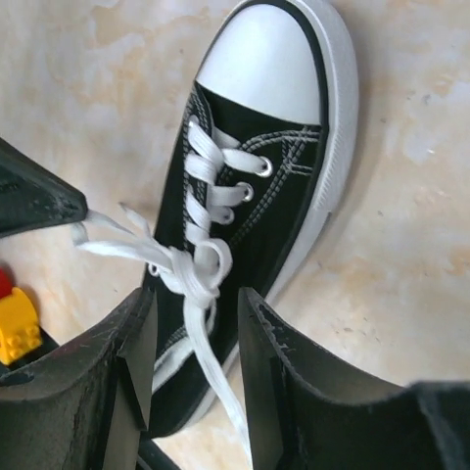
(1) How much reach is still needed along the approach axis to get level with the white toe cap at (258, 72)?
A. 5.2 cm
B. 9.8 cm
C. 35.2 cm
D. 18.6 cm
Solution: B
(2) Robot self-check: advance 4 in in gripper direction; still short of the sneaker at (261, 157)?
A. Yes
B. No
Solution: B
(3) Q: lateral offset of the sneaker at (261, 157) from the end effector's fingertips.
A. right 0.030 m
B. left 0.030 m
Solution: A
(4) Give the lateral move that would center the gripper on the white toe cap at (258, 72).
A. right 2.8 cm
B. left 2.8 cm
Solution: A
